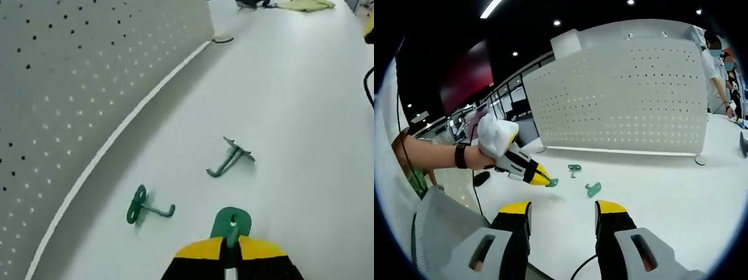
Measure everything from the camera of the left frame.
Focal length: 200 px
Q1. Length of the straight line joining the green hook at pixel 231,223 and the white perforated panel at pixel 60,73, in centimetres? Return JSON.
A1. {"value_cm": 26.3}

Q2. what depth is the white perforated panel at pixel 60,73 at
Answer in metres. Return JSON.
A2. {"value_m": 0.216}

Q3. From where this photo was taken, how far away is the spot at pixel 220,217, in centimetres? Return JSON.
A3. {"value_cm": 12.6}

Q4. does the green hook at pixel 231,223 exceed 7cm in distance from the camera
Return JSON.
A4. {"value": true}

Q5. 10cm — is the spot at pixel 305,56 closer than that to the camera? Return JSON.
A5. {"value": false}

